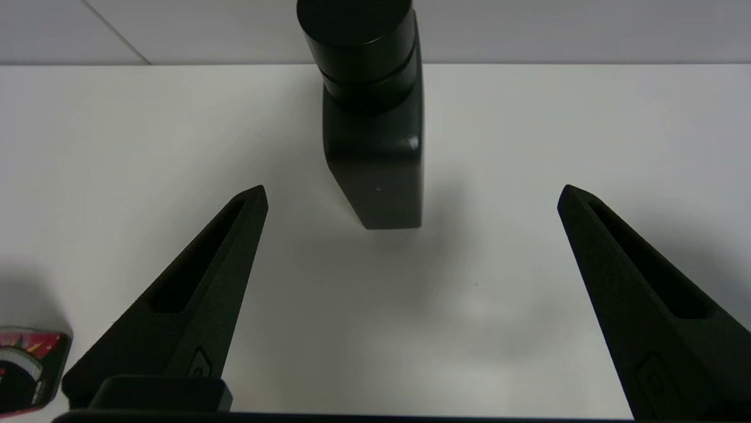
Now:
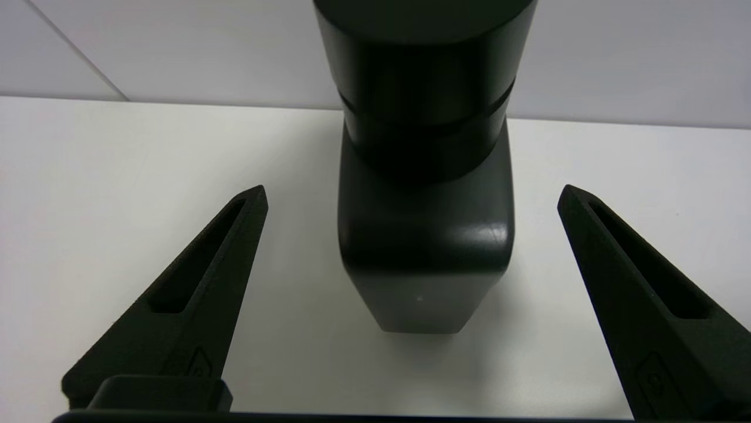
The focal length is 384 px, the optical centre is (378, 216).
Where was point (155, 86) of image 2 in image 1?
[171, 51]
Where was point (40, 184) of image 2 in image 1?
[91, 138]
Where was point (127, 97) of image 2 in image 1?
[149, 61]
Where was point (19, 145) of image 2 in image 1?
[69, 107]
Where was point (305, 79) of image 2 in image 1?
[293, 40]
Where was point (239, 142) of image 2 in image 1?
[244, 95]
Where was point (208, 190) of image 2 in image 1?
[223, 135]
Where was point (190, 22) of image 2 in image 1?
out of view
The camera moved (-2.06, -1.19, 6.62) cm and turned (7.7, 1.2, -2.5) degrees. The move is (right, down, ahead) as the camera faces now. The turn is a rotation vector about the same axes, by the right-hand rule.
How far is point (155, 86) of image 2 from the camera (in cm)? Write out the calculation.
Same point in image 1: (171, 51)
Lens distortion: small
Without the rotation = (171, 51) rotated by (-7.7, -1.2, 2.5) degrees = (177, 99)
Disparity in x = 177 − 155 = 22 px
Pixels from centre = 177 − 378 = -201 px
Depth = (focal length × move right − pixels from centre × move ahead) / disparity = (384 × (-2.06) − (-201) × 6.62) / 22 = (-791.04 − (-1330.62)) / 22 = 539.58 / 22 = 24.5 cm
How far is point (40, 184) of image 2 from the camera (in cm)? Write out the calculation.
Same point in image 1: (91, 138)
Lens distortion: small
Without the rotation = (91, 138) rotated by (-7.7, -1.2, 2.5) degrees = (87, 177)
Disparity in x = 87 − 40 = 47 px
Pixels from centre = 87 − 378 = -291 px
Depth = (focal length × move right − pixels from centre × move ahead) / disparity = (384 × (-2.06) − (-291) × 6.62) / 47 = (-791.04 − (-1926.42)) / 47 = 1135.38 / 47 = 24.2 cm
